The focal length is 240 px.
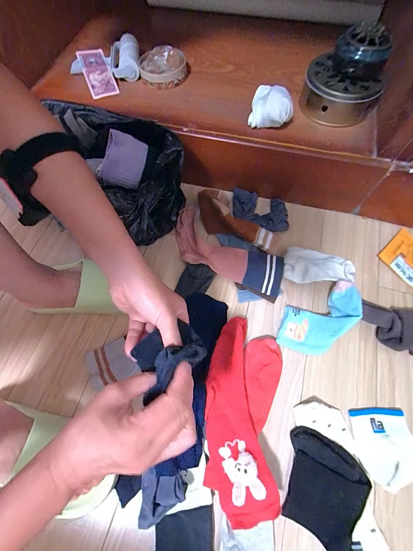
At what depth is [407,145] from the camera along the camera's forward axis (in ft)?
1.34

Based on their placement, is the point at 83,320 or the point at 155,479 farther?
the point at 83,320

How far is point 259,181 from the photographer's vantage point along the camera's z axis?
20.82 inches

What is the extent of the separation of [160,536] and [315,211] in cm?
65.9

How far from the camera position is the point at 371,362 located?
0.43 meters

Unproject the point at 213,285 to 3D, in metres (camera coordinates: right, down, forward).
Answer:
(0.014, 0.020, 0.491)

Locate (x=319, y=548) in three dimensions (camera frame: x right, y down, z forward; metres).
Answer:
(0.158, 0.383, 0.330)

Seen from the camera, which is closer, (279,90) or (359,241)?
(279,90)

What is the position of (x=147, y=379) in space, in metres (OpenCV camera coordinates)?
(-0.064, 0.113, 0.253)

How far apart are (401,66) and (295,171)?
218 mm

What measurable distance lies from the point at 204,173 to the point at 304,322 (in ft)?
1.28

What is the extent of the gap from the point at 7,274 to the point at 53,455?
23.8cm

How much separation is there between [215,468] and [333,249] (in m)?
0.46

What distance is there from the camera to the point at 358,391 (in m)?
0.41

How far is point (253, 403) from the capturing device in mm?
388

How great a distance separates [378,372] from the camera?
1.386ft

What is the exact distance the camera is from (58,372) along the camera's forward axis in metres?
0.42

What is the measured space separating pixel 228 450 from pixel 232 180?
20.30 inches

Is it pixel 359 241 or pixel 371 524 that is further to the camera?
pixel 359 241

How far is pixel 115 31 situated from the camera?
21.41 inches

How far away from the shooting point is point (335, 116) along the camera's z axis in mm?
460
